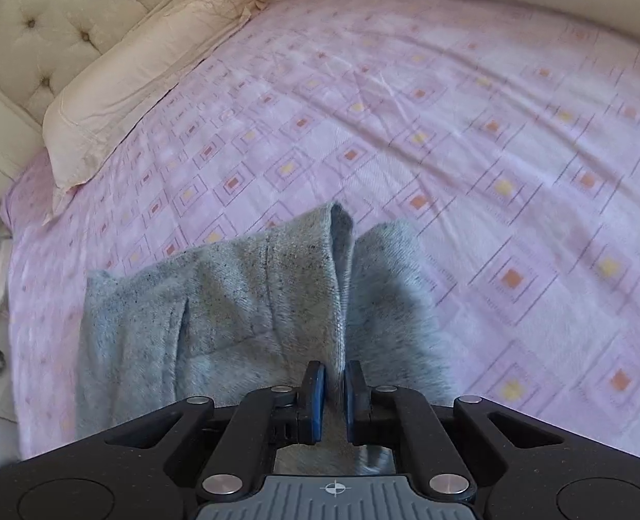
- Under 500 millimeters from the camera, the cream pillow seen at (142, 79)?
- no
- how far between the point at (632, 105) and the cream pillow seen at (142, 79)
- 748 millimeters
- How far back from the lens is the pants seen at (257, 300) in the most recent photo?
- 180 millimeters
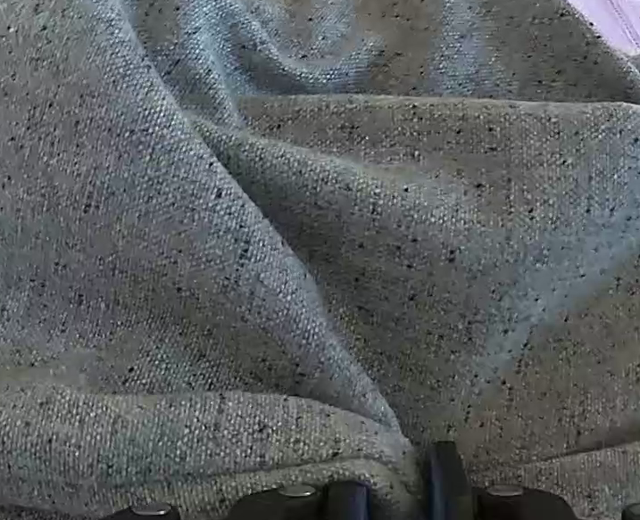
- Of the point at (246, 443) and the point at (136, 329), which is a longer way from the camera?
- the point at (136, 329)
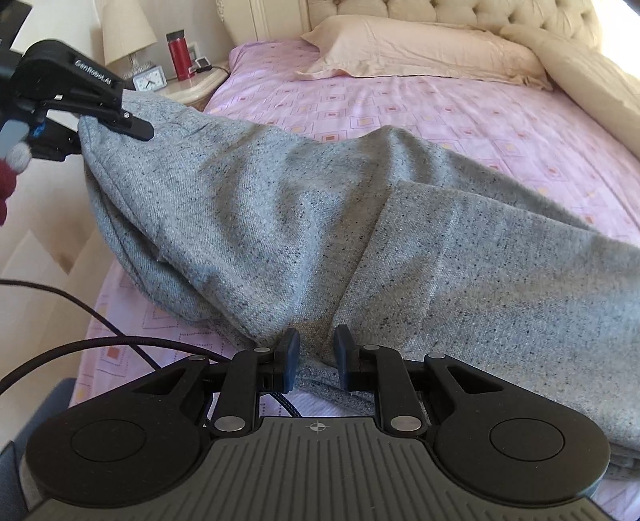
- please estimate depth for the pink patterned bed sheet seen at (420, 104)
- 386 millimeters
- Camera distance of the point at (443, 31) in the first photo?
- 343 millimeters
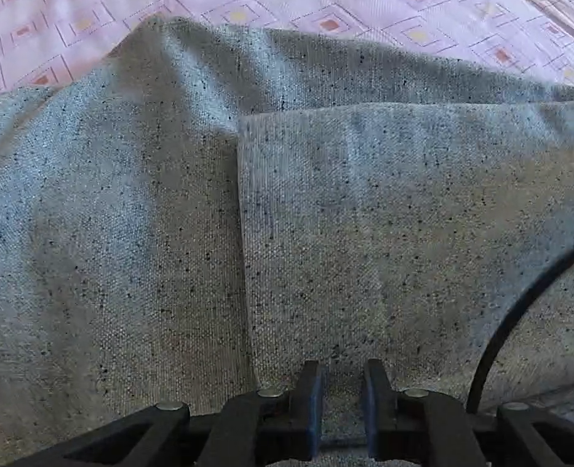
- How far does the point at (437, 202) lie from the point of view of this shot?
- 191 millimeters
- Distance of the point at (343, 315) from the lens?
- 167 millimeters
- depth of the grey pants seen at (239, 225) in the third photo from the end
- 149 millimeters
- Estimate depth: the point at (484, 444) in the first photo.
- 67 millimeters
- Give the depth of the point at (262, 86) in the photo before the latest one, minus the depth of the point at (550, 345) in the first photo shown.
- 358 millimeters
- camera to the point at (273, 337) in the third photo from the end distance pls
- 145 millimeters
